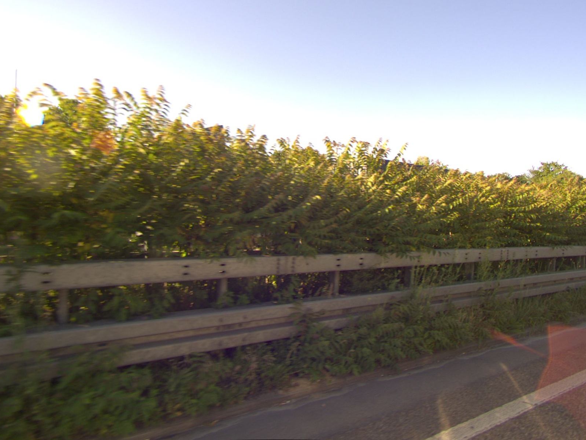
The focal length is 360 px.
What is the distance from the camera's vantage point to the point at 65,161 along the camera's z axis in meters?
2.78

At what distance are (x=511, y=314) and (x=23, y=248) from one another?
592 centimetres

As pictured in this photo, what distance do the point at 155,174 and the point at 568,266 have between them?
8815 mm

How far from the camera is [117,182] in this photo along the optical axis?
300 centimetres

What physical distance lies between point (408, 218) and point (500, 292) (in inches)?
72.0

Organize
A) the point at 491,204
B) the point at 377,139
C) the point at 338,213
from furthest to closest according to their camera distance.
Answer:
the point at 491,204, the point at 377,139, the point at 338,213

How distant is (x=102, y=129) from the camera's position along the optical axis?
3.16 m

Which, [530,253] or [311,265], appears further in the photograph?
[530,253]

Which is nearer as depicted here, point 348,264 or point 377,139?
point 348,264

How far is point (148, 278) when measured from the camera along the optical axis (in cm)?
286

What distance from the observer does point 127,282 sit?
277 cm

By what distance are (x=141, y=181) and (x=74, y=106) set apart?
1.13 meters

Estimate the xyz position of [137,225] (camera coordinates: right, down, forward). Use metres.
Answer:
(-1.34, 0.05, 3.08)

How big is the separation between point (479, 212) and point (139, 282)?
5250mm

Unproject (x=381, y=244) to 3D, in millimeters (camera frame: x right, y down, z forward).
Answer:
(1110, 301, 4566)

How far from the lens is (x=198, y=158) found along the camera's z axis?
337 cm

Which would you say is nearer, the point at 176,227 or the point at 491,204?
the point at 176,227

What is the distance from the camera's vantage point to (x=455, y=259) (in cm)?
509

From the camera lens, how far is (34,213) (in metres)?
2.89

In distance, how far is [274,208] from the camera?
354cm

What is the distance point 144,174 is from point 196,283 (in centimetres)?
107

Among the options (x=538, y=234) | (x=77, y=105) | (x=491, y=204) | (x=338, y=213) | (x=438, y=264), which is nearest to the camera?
(x=77, y=105)

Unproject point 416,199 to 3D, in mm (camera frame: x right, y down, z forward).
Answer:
(1671, -266, 4926)
